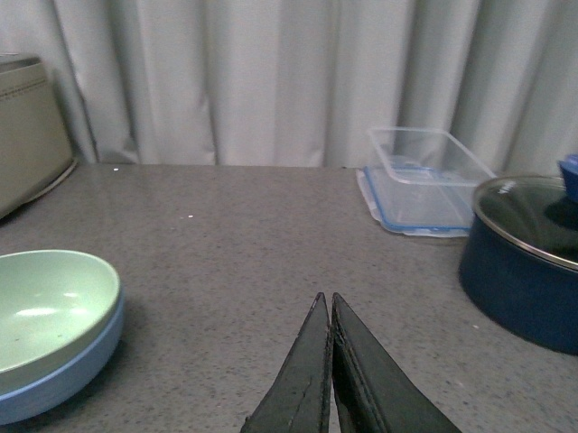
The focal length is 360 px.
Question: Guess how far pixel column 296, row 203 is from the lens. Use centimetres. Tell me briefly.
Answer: About 53.4 centimetres from the camera.

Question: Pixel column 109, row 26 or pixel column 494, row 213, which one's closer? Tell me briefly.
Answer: Closer: pixel column 494, row 213

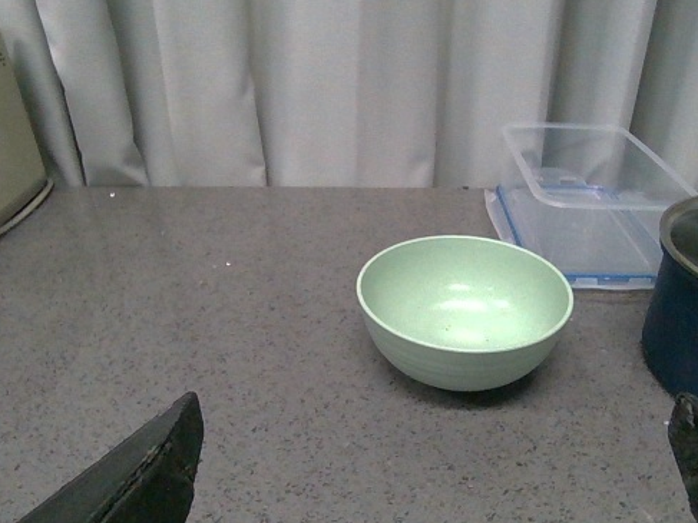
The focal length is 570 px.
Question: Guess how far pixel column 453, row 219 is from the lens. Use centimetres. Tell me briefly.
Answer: About 58.7 centimetres from the camera.

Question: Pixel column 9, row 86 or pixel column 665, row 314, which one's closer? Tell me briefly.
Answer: Closer: pixel column 665, row 314

